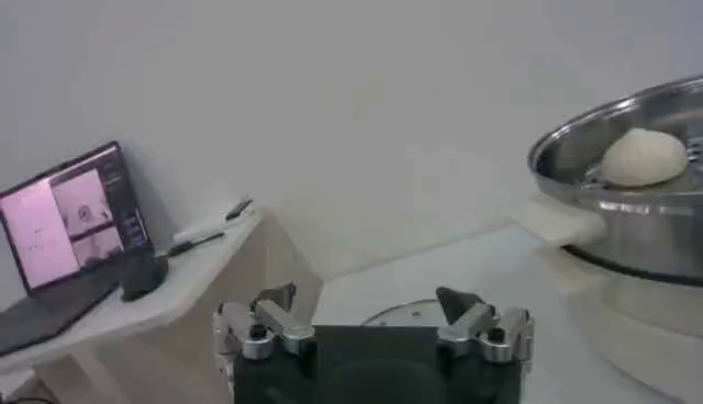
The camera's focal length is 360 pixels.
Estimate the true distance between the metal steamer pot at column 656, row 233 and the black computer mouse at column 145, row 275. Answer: roughly 25.3 inches
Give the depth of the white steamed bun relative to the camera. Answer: 14.9 inches from the camera.
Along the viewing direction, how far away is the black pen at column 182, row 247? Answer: I'd estimate 27.7 inches.
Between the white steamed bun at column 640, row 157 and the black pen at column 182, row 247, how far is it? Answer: Close to 28.5 inches.
